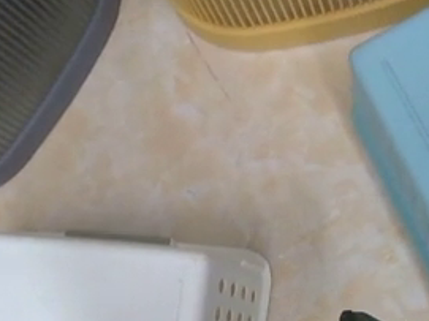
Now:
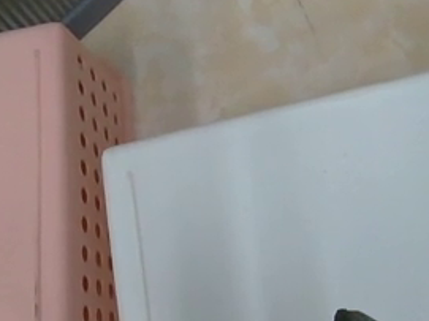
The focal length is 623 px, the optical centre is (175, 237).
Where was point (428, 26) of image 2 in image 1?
[325, 75]
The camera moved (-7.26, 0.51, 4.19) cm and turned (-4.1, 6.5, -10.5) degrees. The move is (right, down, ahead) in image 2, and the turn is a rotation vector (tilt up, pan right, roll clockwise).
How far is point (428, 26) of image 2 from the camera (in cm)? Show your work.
Match in image 1: (325, 75)
Lens distortion: small
Corrected for the turn = (325, 75) rotated by (4.1, -6.5, 10.5) degrees = (285, 55)
Shift in x = 285 - 428 = -143 px
Pixels from centre = 285 - 175 = 110 px
Depth = (focal length * move right - pixels from centre * move ahead) / shift = (623 * (-7.26) - 110 * 4.19) / (-143) = (-4522.98 - 460.9) / (-143) = -4983.88 / (-143) = 34.9 cm
